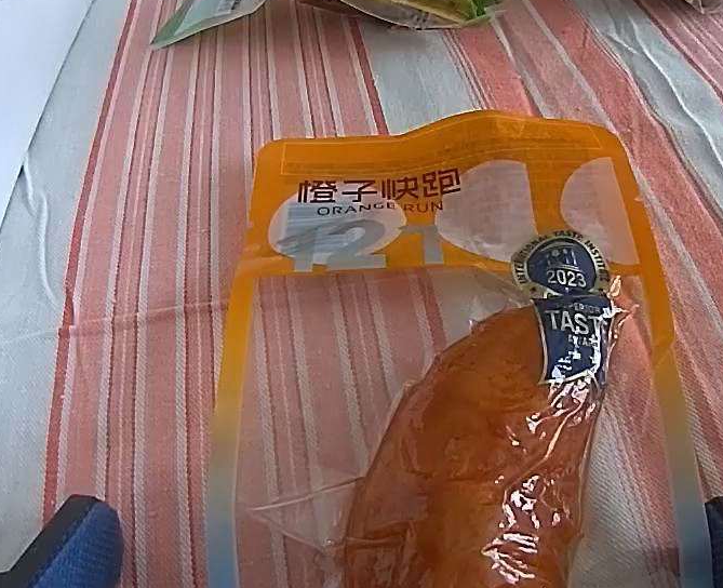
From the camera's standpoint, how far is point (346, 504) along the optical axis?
0.347 feet

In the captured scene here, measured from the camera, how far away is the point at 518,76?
6.88 inches

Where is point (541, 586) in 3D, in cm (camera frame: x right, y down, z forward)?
(2.3, 3.8, 7.7)

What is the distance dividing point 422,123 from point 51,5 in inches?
4.99

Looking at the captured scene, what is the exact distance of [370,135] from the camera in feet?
0.510

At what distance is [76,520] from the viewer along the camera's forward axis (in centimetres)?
9.1

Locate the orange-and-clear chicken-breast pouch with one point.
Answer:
(446,542)

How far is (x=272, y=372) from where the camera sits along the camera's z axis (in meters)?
0.122

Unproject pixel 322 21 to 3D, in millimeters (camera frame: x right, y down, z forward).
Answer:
(-13, -87, 198)

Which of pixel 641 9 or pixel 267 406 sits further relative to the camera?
pixel 641 9

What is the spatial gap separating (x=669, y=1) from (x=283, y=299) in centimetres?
18.3

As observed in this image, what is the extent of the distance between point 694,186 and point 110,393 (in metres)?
0.141

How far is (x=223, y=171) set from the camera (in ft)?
0.514

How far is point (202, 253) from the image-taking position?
14.1 cm

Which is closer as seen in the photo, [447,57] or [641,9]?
[447,57]

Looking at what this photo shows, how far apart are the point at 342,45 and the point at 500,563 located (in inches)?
6.15

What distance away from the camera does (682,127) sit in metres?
0.159

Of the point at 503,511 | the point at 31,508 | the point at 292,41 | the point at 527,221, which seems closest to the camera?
the point at 503,511
